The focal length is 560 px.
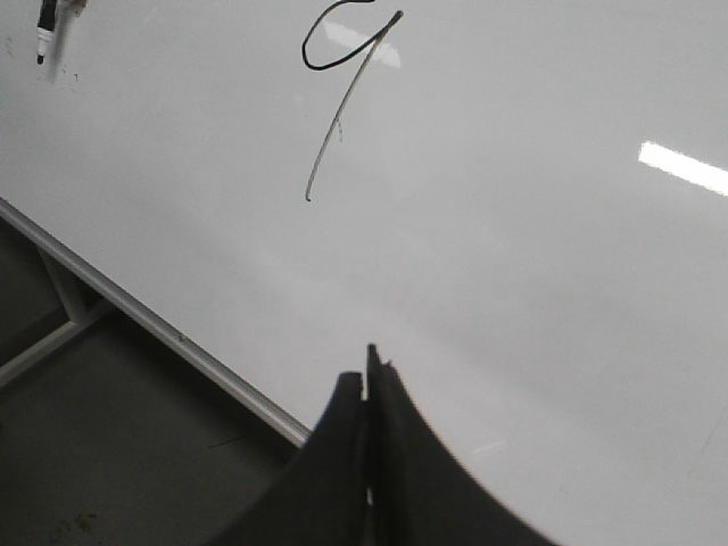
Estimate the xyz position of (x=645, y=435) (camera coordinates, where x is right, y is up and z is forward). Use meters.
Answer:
(0.162, -0.099, 0.320)

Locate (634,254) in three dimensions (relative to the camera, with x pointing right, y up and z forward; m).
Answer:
(0.152, 0.003, 0.313)

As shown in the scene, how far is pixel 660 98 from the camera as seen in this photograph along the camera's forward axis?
30.0cm

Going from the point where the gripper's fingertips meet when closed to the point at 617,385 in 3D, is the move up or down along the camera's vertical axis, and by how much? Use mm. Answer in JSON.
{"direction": "down", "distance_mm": 40}

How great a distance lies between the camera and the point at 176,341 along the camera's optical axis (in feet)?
1.614

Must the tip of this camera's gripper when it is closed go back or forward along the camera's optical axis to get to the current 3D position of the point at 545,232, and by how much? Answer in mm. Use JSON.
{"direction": "forward", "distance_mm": 219}

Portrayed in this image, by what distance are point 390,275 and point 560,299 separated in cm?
11.2

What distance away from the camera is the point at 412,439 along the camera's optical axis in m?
0.085

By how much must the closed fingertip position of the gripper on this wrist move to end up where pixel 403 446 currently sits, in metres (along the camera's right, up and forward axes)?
(0.003, 0.005, -0.034)

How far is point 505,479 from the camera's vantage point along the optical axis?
36.5 cm

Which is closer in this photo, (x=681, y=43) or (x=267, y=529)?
(x=267, y=529)

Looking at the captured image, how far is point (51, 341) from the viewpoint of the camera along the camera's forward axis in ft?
3.929

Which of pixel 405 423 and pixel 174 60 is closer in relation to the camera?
pixel 405 423

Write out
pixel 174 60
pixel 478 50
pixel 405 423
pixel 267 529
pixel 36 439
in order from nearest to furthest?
pixel 267 529
pixel 405 423
pixel 478 50
pixel 174 60
pixel 36 439

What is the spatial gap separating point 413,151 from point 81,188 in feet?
1.110

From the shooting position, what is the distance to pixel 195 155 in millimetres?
462

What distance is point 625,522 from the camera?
13.06 inches

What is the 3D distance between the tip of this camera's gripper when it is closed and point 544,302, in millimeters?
248

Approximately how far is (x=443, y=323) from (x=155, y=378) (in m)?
0.965

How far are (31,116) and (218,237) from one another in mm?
259

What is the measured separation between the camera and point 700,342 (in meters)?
0.303

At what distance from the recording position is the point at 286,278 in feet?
1.416

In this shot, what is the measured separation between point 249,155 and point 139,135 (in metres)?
0.121

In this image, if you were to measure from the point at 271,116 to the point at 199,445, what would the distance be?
0.862 meters

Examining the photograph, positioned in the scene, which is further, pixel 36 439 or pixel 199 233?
pixel 36 439

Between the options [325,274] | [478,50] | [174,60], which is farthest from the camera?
[174,60]

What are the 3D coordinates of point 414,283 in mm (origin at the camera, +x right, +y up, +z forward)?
(37, -16, 380)
